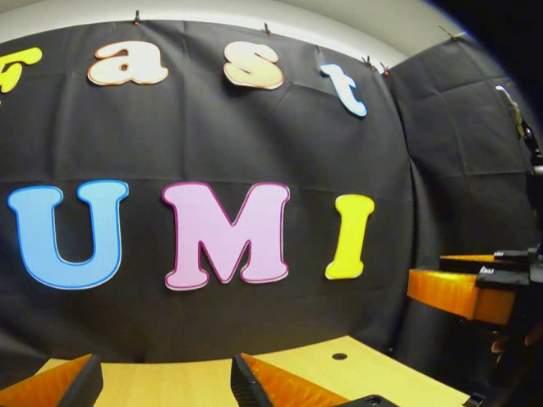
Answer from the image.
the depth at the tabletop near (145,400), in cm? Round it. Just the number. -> 41
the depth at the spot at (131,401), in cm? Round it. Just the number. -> 39
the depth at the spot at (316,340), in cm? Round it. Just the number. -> 82
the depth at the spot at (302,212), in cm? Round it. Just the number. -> 79
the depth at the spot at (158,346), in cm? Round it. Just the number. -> 60
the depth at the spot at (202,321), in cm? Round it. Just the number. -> 66
